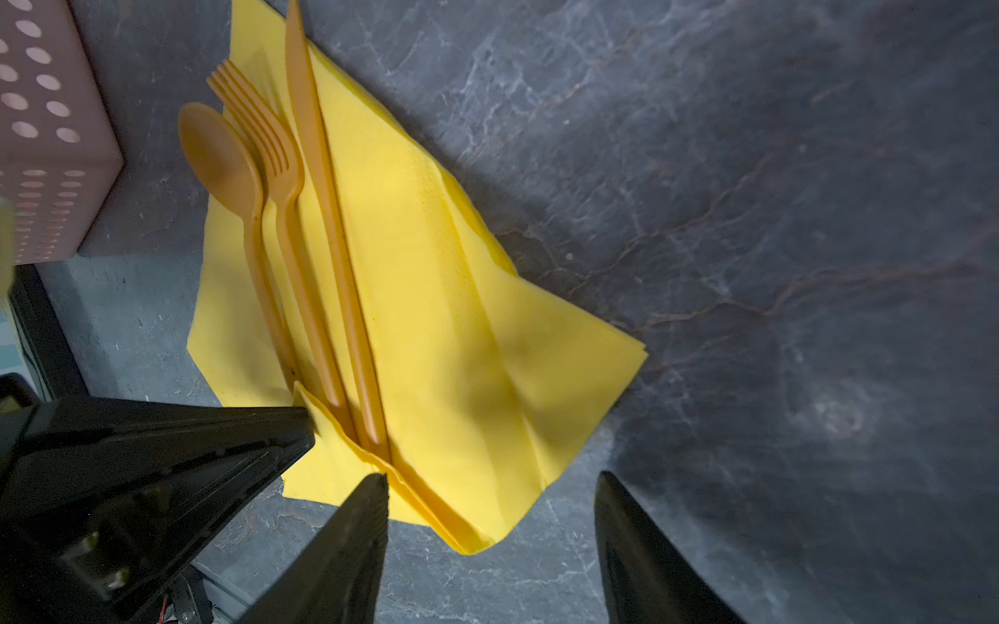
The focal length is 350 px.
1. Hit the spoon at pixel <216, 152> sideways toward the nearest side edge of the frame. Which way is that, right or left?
left
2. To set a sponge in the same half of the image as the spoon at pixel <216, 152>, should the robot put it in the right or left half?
left
